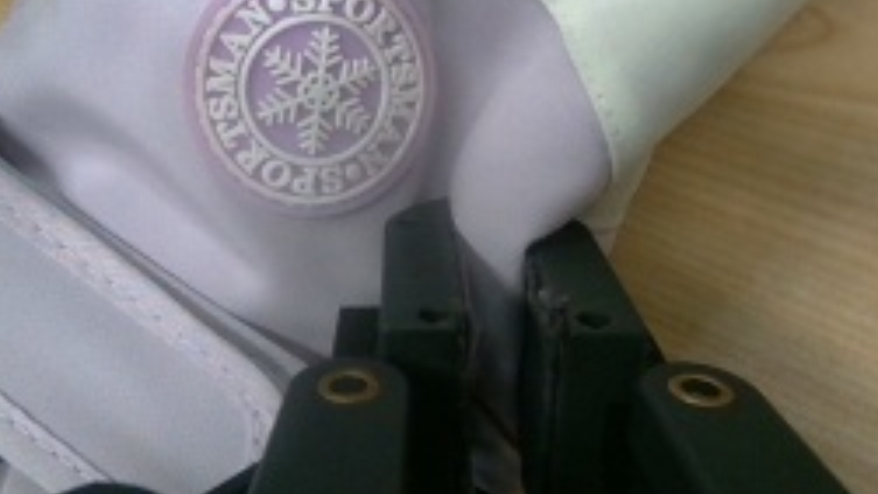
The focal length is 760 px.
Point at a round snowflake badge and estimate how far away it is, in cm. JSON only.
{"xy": [309, 82], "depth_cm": 8.2}
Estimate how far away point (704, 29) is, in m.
0.085
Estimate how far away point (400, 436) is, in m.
0.063
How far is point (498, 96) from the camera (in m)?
0.087
